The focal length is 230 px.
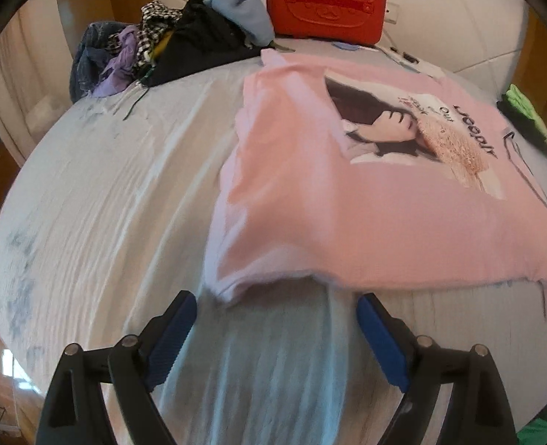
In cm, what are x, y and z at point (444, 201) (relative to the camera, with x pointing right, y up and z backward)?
(14.2, 1.9, -14.9)

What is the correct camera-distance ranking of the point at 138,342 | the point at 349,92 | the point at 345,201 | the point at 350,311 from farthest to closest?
the point at 349,92 > the point at 345,201 > the point at 350,311 > the point at 138,342

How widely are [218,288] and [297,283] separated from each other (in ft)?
0.15

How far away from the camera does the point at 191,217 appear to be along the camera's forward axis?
5.92 inches

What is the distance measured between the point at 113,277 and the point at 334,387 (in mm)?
154

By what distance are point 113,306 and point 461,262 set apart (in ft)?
0.81

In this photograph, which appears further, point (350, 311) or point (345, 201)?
point (345, 201)

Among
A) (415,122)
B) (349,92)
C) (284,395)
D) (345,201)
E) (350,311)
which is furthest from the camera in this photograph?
(349,92)

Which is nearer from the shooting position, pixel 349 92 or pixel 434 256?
pixel 434 256

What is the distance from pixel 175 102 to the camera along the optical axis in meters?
0.25

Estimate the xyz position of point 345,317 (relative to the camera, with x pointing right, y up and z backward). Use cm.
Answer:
(4.0, -5.2, -11.2)

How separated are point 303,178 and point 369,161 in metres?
0.06

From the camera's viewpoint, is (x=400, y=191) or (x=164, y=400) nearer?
(x=164, y=400)

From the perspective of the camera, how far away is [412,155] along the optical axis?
0.18 meters

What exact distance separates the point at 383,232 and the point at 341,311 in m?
0.06

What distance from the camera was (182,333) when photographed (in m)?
0.09

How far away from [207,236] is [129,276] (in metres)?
0.06

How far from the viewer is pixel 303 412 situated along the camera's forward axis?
0.08 m

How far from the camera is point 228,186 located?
0.513ft

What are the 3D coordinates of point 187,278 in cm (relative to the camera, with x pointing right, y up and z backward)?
(-5.2, -3.3, -12.6)

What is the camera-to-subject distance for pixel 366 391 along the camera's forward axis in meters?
0.09

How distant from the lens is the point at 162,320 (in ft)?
0.27

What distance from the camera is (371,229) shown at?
13.7cm
